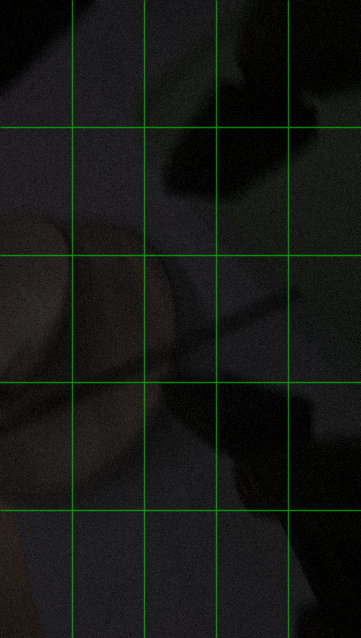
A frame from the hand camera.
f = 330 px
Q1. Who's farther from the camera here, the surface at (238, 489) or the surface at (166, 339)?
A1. The surface at (166, 339)

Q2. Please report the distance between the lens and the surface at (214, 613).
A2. About 6.2in

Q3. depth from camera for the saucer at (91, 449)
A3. About 7.5in

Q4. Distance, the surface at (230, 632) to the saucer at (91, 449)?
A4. About 4.4in

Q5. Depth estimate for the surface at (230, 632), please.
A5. About 6.0in

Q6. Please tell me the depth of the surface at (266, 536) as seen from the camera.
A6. About 6.2in

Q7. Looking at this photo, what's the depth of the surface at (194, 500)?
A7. About 6.9in

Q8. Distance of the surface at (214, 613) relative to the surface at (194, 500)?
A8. About 1.9in

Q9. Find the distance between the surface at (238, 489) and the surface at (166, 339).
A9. About 4.9in

